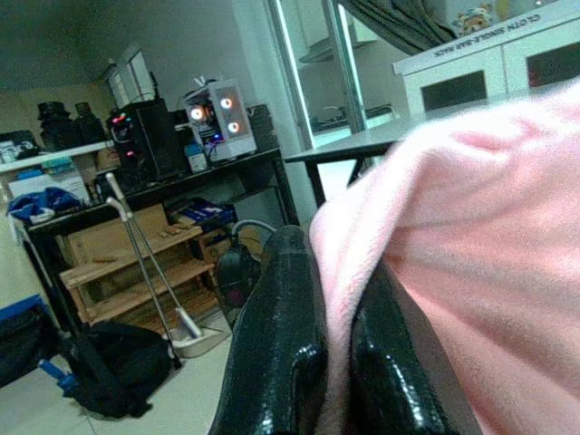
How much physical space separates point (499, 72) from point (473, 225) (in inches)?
49.91

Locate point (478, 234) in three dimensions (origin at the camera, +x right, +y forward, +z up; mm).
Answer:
(45, 87, -5)

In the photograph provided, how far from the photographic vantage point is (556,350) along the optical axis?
7.3 cm

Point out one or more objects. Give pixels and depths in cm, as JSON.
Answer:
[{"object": "pink fabric", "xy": [471, 254], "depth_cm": 8.7}]

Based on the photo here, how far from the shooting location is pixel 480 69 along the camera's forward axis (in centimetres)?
114.9

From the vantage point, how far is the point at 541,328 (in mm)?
75

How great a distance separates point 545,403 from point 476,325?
18mm

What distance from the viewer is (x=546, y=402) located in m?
0.07

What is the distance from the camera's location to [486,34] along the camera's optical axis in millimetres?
1117

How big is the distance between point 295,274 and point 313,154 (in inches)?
37.02

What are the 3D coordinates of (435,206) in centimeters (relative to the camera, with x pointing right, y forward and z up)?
(3.4, 8.7, 0.2)

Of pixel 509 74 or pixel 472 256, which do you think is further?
pixel 509 74

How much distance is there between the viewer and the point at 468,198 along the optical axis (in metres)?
0.08

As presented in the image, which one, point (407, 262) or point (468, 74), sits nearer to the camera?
point (407, 262)

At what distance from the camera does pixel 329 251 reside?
7.4 centimetres

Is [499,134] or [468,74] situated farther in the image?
[468,74]

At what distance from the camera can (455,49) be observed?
1185mm
